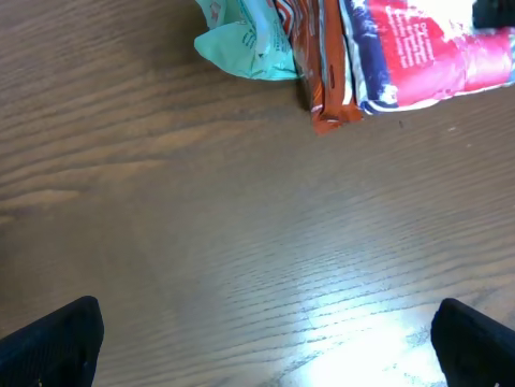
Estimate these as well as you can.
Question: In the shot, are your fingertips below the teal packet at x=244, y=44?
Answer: Yes.

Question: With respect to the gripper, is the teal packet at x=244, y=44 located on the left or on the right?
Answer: From what I can see, left.

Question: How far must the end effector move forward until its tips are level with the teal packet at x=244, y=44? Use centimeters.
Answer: About 17.3 cm, forward only.

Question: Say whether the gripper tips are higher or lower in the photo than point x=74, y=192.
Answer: In the photo, the gripper tips appear lower than point x=74, y=192.

